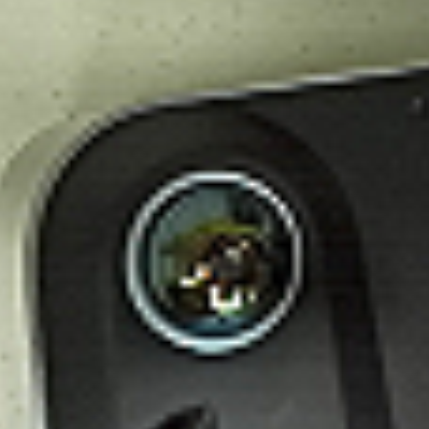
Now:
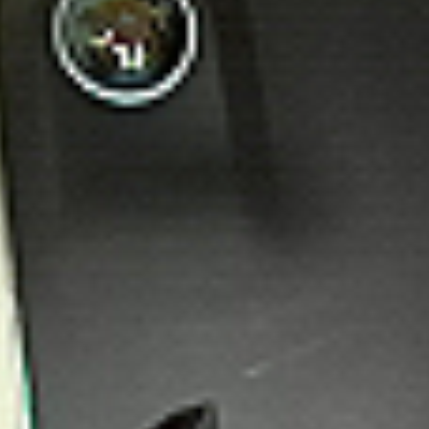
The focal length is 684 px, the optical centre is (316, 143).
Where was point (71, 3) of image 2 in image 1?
[151, 222]
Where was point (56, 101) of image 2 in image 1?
[122, 346]
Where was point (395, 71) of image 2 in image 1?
out of view
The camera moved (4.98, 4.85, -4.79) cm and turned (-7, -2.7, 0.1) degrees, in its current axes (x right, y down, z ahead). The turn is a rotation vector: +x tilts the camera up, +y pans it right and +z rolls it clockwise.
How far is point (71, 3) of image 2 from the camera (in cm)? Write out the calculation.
Match in image 1: (151, 222)
Lens distortion: small
Without the rotation = (151, 222) rotated by (7, 2.7, -0.1) degrees = (186, 138)
Disparity in y = 138 − 3 = 135 px
Pixels from centre = 138 − 143 = -5 px
Depth = (focal length × move down − pixels from centre × move ahead) ÷ disparity = (684 × 4.85 − (-5) × (-4.79)) ÷ 135 = (3317.4 − 23.95) ÷ 135 = 3293.45 ÷ 135 = 24.4 cm
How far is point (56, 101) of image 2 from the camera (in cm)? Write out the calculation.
Match in image 1: (122, 346)
Lens distortion: small
Without the rotation = (122, 346) rotated by (7, 2.7, -0.1) degrees = (162, 256)
Disparity in y = 256 − 101 = 155 px
Pixels from centre = 256 − 143 = 113 px
Depth = (focal length × move down − pixels from centre × move ahead) ÷ disparity = (684 × 4.85 − 113 × (-4.79)) ÷ 155 = (3317.4 − (-541.27)) ÷ 155 = 3858.67 ÷ 155 = 24.9 cm
